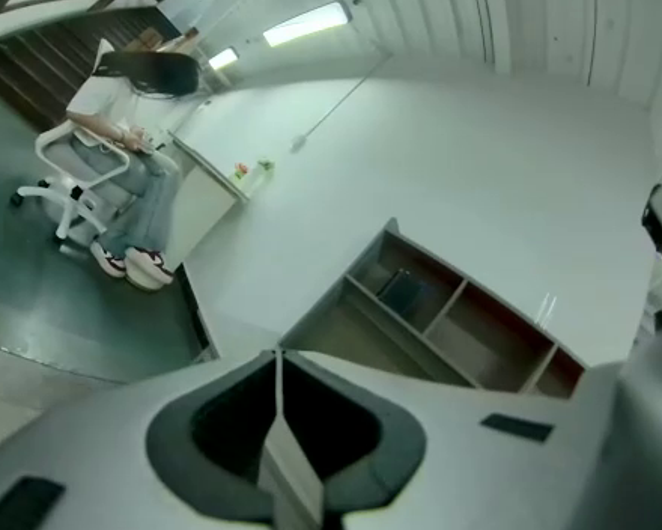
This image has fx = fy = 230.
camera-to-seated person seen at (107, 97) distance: 43 cm
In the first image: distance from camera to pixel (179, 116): 330 cm
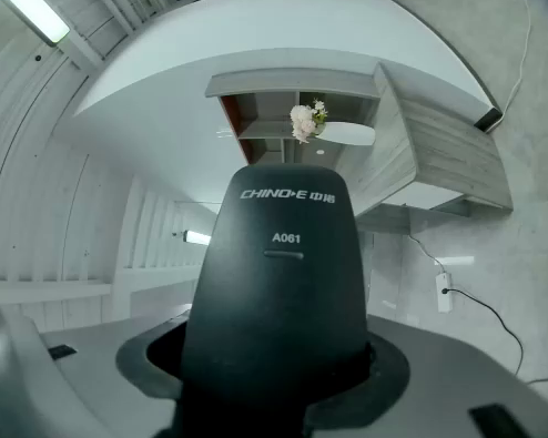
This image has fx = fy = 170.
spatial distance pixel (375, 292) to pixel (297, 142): 126 cm
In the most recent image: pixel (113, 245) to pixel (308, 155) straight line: 196 cm
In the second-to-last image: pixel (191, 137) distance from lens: 274 cm
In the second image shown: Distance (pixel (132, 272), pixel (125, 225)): 59 cm
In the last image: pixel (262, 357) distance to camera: 7 cm
